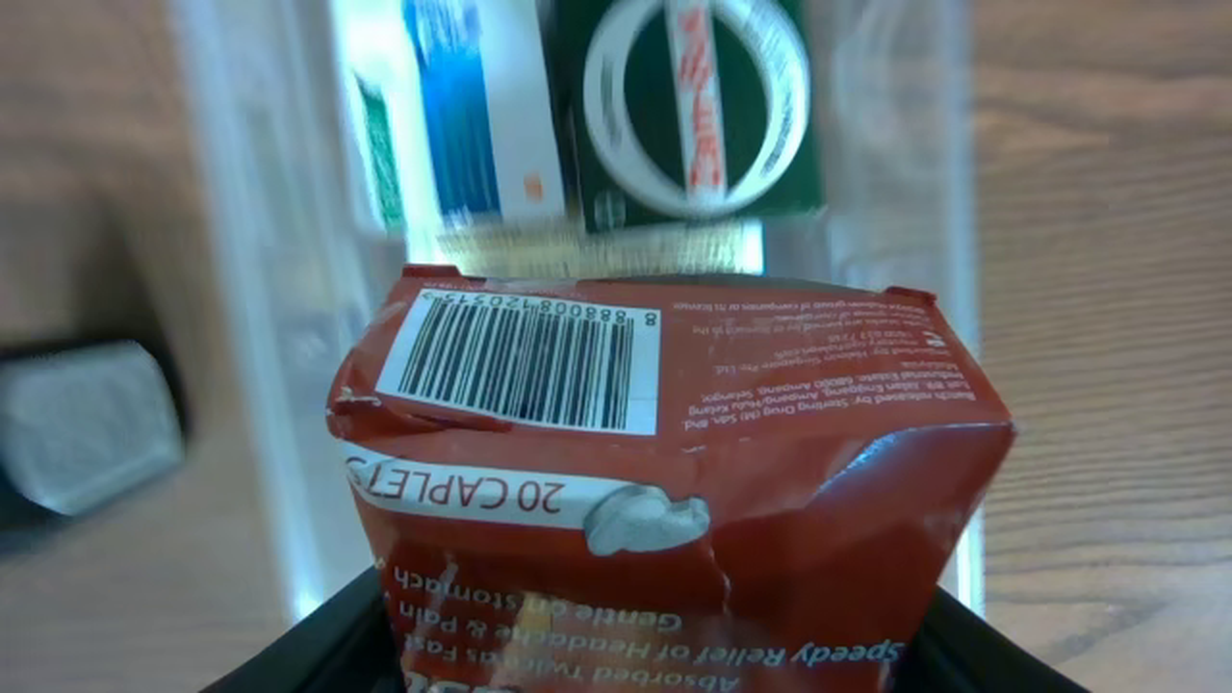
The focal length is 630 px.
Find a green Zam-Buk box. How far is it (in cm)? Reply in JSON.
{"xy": [690, 97], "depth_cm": 14.4}
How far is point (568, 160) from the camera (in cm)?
14.3
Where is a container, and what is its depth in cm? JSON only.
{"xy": [310, 266], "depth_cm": 19.5}
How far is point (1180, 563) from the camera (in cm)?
24.5
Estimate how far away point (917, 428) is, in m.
0.058
